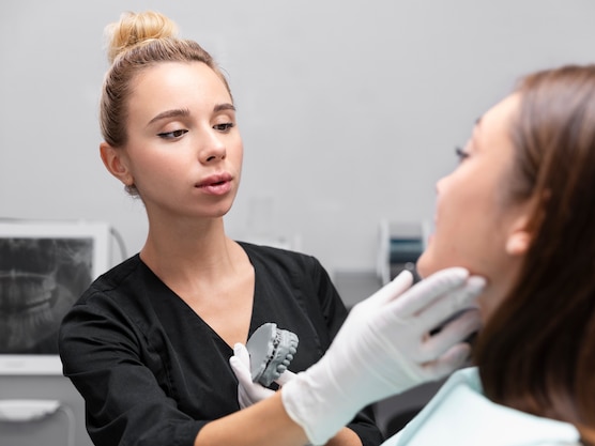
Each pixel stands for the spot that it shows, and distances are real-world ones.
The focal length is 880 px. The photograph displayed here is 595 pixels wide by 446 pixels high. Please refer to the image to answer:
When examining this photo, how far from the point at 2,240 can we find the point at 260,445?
1.78 m

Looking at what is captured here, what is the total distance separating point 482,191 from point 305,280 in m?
0.61

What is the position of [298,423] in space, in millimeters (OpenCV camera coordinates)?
(1, 248, 1089)

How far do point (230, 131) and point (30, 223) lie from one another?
1460 mm

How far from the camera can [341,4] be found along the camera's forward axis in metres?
2.98

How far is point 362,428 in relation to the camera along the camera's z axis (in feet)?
4.61

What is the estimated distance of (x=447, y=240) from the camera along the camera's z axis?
1.02 metres

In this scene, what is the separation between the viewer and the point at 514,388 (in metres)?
0.97

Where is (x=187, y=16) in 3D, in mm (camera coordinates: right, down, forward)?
(-369, -695, 2958)

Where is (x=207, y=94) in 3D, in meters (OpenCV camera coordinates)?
(-0.15, -0.21, 1.43)

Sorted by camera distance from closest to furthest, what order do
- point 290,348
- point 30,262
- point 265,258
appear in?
point 290,348, point 265,258, point 30,262

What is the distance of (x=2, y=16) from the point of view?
294 cm

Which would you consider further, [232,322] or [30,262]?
[30,262]

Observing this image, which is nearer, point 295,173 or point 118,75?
point 118,75

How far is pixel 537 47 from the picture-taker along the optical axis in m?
3.05

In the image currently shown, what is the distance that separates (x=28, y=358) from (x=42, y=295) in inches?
7.6

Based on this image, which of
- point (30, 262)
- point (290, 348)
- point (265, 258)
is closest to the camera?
point (290, 348)

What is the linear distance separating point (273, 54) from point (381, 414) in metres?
1.30

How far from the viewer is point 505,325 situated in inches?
37.4

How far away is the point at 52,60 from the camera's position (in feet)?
9.66

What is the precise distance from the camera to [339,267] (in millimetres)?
3069

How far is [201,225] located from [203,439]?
0.41 meters

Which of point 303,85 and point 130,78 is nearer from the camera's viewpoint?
point 130,78
